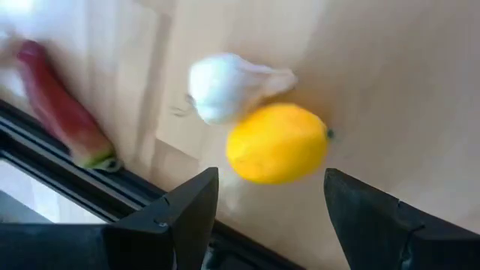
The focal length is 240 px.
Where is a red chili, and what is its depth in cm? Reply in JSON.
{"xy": [61, 105], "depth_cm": 22.6}
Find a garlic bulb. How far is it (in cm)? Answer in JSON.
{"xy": [224, 85], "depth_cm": 14.2}
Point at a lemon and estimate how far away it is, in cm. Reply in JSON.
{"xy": [277, 144], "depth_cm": 13.9}
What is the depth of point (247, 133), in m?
0.147
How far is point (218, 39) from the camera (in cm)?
17.0
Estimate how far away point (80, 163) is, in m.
0.238
